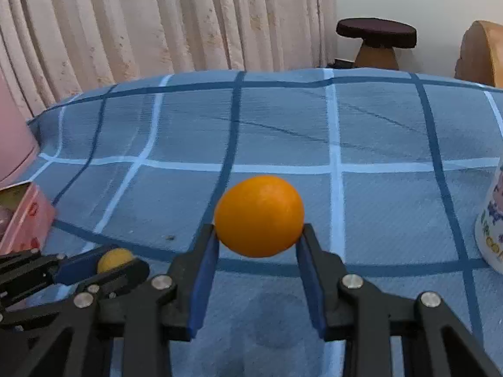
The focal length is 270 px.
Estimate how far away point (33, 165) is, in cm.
33.7
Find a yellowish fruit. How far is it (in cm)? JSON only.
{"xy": [116, 257], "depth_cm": 16.0}
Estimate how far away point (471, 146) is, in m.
0.208
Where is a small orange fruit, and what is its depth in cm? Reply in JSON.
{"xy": [259, 215], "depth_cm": 10.2}
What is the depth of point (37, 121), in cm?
39.4
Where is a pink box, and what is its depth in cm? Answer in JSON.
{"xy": [34, 213], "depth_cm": 20.6}
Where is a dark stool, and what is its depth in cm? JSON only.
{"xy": [380, 34], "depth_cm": 151.4}
